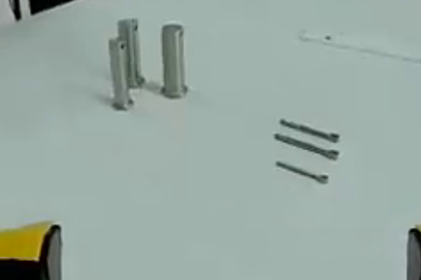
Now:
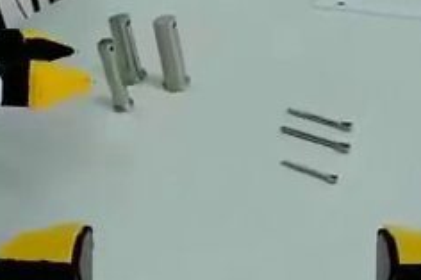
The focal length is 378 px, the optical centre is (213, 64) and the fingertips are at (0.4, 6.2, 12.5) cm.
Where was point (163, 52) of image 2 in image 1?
[166, 59]
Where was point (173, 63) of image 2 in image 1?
[174, 70]
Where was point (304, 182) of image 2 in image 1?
[295, 182]
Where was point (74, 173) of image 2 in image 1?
[71, 161]
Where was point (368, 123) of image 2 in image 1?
[354, 140]
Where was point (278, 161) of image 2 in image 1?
[273, 162]
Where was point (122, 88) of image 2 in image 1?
[125, 88]
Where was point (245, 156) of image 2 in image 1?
[241, 156]
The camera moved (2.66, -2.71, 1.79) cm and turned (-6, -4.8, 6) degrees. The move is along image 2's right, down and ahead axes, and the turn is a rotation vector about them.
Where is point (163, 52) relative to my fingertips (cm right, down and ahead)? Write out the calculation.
Same point in image 1: (166, 59)
Lens distortion: small
With the camera's turn undone = (166, 59) rotated by (6, 4.8, -6) degrees = (195, 23)
Disparity in x = 195 - 163 = 32 px
Pixels from centre = 195 - 213 = -18 px
Depth = (focal length * move right - pixels from centre * move ahead) / disparity = (378 * 2.66 - (-18) * 1.79) / 32 = (1005.48 - (-32.22)) / 32 = 1037.7 / 32 = 32.4 cm
Right of the camera = (x - centre x) * depth / focal length = (163 - 213) * 32.4 / 378 = -4.3 cm
Down from the camera = (y - centre y) * depth / focal length = (52 - 64) * 32.4 / 378 = -1.0 cm
Offset = (right, down, depth) - fingertips = (-4.3, -1.0, 32.4) - (0.4, 6.2, 12.5) = (-4.7, -7.2, 19.9) cm
Is that point where the fingertips would close? no
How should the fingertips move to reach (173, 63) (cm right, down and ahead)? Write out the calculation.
Same point in image 1: (174, 70)
Lens distortion: small
With the camera's turn undone = (174, 70) rotated by (6, 4.8, -6) degrees = (204, 33)
Disparity in x = 204 - 173 = 31 px
Pixels from centre = 204 - 213 = -9 px
Depth = (focal length * move right - pixels from centre * move ahead) / disparity = (378 * 2.66 - (-9) * 1.79) / 31 = (1005.48 - (-16.11)) / 31 = 1021.59 / 31 = 33.0 cm
Right of the camera = (x - centre x) * depth / focal length = (173 - 213) * 33.0 / 378 = -3.5 cm
Down from the camera = (y - centre y) * depth / focal length = (63 - 64) * 33.0 / 378 = -0.1 cm
Offset = (right, down, depth) - fingertips = (-3.5, -0.1, 33.0) - (0.4, 6.2, 12.5) = (-3.9, -6.3, 20.5) cm
Is that point where the fingertips would close? no
